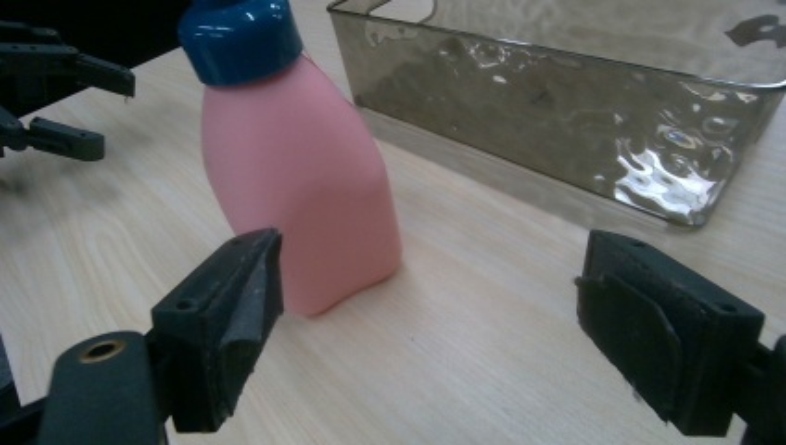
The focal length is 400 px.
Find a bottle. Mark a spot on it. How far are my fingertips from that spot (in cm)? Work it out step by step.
Where the fingertips would meet: pixel (424, 245), depth: about 11.2 cm
Bottle: pixel (290, 152), depth: about 14.1 cm
Ahead = object depth - fingertip depth = 14.1 - 11.2 = 2.9 cm
Right of the fingertips: about -4.5 cm
Down from the fingertips: about -3.1 cm
Total distance = sqrt(ahead^2 + right^2 + down^2) = sqrt(2.9^2 + (-4.5)^2 + (-3.1)^2) = 6.2 cm
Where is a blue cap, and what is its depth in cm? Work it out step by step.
Position in the image: (238, 36)
Opposite edges: (180, 42), (301, 42)
Size in pixels = 301 - 180 = 121 px
Real size: about 3.7 cm
Depth = focal length * real size / size in pixels = 400 * 3.7 / 121 = 12.2 cm
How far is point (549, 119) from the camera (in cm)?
21.0
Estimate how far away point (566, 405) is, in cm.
15.3
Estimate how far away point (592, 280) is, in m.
0.090
